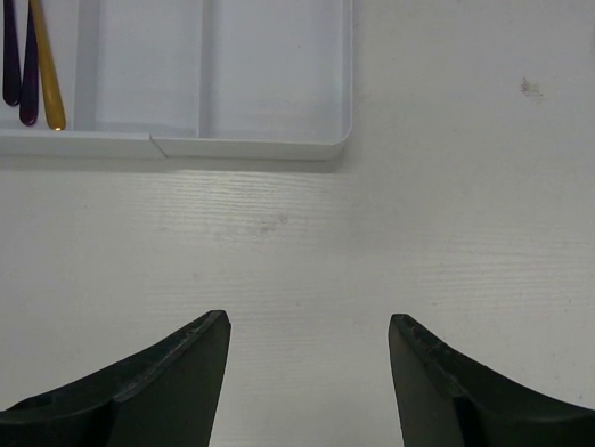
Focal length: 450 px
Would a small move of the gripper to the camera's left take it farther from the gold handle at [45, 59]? No
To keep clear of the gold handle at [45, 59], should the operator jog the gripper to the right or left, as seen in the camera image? Right
